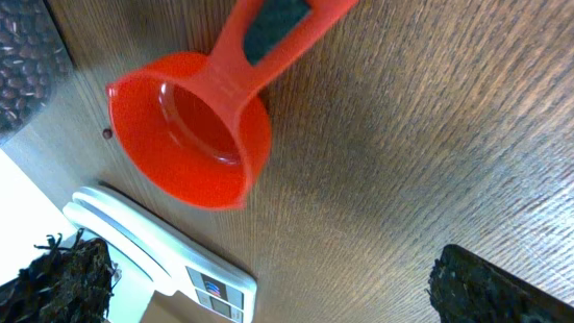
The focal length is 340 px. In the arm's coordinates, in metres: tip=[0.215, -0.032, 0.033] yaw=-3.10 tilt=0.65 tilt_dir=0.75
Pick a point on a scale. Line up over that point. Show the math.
Scale: at (179, 266)
Where the gripper would land: (341, 152)
Error right in the image ~ -0.115 m
Error up in the image ~ -0.207 m
Image right, in the arm's axes = (cos(yaw), sin(yaw)) = (cos(-3.10), sin(-3.10)) = (-0.999, -0.042)
Image up, in the arm's axes = (-sin(yaw), cos(yaw)) = (0.042, -0.999)
Move = error right * image right + error up * image up = -0.115 * (-0.999, -0.042) + (-0.207) * (0.042, -0.999) = (0.106, 0.212) m
Target = tip + move = (0.215, -0.032) + (0.106, 0.212) = (0.321, 0.180) m
Distance to move = sqrt(0.106**2 + 0.212**2) = 0.237 m
Lined up before the move (within 0.02 m)? 0.237 >= 0.02, so no
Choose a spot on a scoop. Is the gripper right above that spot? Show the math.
Scoop: at (191, 124)
Where the gripper would land: (341, 152)
Error right in the image ~ -0.061 m
Error up in the image ~ -0.006 m (measured parallel to the ground, though from here the point appears above the landing spot)
Image right, in the arm's axes = (cos(yaw), sin(yaw)) = (cos(-3.10), sin(-3.10)) = (-0.999, -0.042)
Image up, in the arm's axes = (-sin(yaw), cos(yaw)) = (0.042, -0.999)
Move = error right * image right + error up * image up = -0.061 * (-0.999, -0.042) + (-0.006) * (0.042, -0.999) = (0.061, 0.009) m
Target = tip + move = (0.215, -0.032) + (0.061, 0.009) = (0.276, -0.023) m
Distance to move = sqrt(0.061**2 + 0.009**2) = 0.062 m
Lined up (within 0.02 m)? 0.062 >= 0.02, so no
